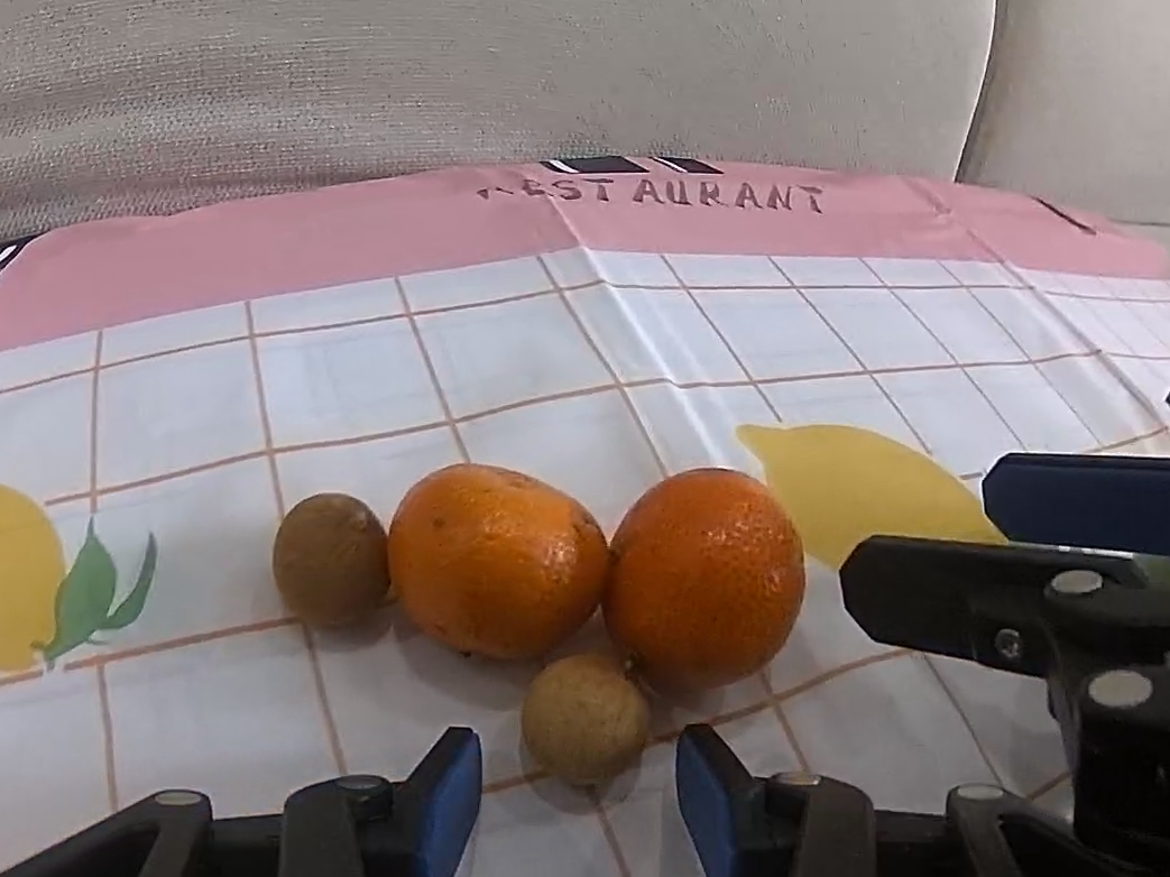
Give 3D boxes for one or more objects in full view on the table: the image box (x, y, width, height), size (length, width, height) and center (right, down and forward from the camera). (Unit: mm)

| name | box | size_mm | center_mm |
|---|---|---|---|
| small brown round fruit | [522, 654, 128, 131] | [24, 22, 22] | [-1, 59, 162] |
| small brown round fruit | [273, 493, 116, 136] | [24, 23, 23] | [-56, 28, 178] |

